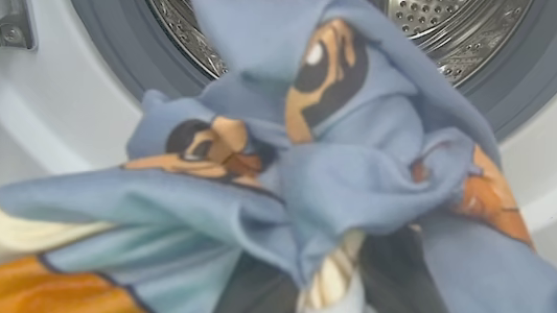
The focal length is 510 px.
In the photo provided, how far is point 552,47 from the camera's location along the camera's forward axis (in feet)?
0.985

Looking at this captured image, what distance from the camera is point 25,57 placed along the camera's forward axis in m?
0.326

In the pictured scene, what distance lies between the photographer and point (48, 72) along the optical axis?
333 mm

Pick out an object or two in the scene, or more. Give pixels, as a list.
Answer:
- clothes (302, 187)

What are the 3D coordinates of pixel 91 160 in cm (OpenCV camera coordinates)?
(-12.7, 0.1, 37.2)

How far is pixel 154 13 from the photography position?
345 mm

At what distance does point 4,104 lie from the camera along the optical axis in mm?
340

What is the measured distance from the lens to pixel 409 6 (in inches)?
23.76

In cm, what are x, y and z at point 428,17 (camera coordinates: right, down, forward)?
(18.1, -16.9, 60.2)

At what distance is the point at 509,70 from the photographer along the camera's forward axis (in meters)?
0.326

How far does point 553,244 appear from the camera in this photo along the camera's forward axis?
1.259 feet
